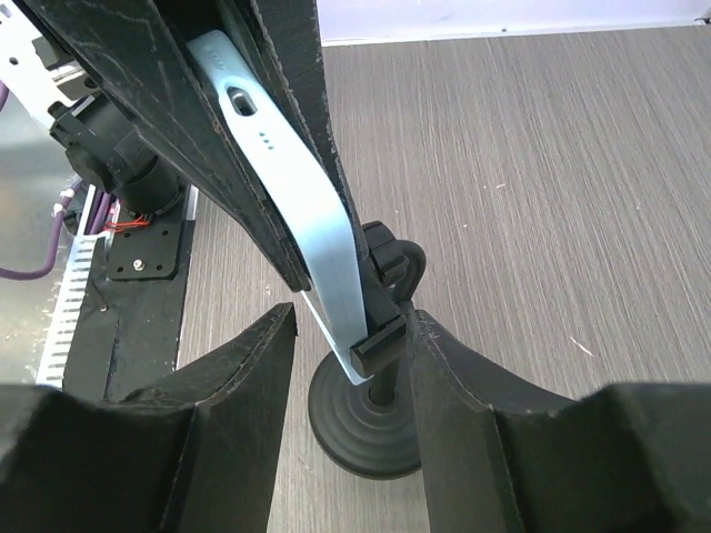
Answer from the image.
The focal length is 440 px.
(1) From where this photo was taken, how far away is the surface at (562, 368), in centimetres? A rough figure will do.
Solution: The camera is 39 centimetres from the surface at (562, 368).
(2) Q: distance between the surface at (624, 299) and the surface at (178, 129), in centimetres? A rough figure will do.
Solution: About 44 centimetres apart.
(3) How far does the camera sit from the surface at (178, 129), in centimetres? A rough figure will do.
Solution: Maybe 10 centimetres.
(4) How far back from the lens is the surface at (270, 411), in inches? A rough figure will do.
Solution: About 4 inches.
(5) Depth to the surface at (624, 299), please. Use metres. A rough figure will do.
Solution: About 0.41 metres from the camera.
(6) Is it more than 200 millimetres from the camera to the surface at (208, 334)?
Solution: yep
